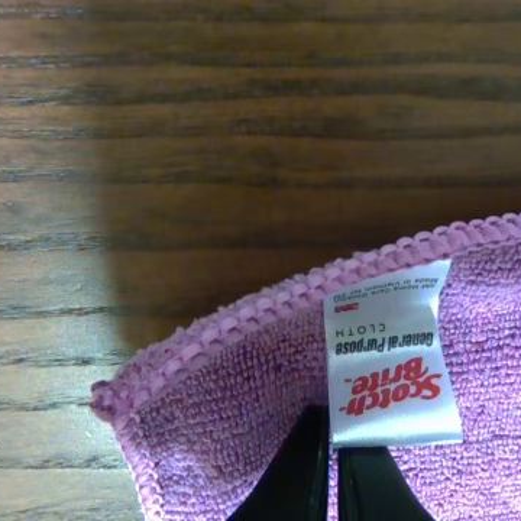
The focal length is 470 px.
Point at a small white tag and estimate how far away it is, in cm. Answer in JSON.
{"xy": [392, 400], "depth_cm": 7.9}
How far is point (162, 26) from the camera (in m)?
0.069
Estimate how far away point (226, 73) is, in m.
0.072
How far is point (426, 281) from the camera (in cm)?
8.3
